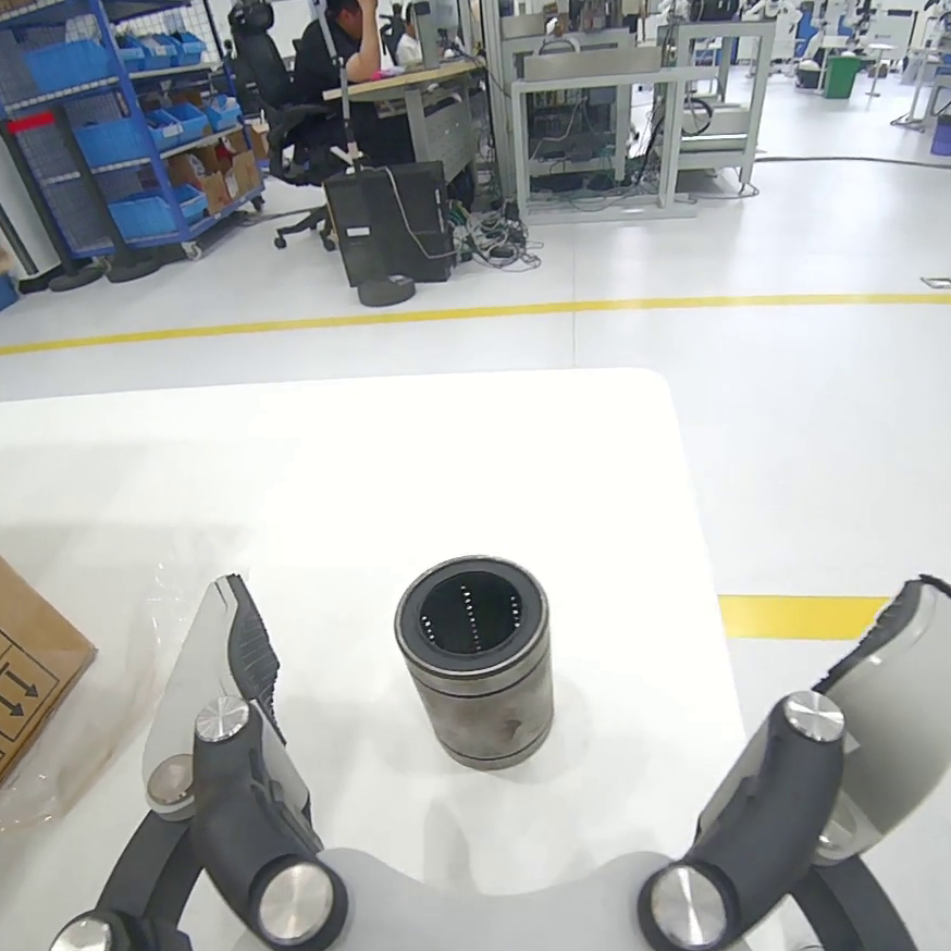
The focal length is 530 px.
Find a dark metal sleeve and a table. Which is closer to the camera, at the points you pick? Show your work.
Dark metal sleeve: pixel (473, 663), depth: about 16.5 cm
Table: pixel (424, 461), depth: about 35.9 cm
Compare the depths: 16.5 < 35.9
Closer to the camera: dark metal sleeve
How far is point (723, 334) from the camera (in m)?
1.73
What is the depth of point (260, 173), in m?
3.82
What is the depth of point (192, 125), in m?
3.02
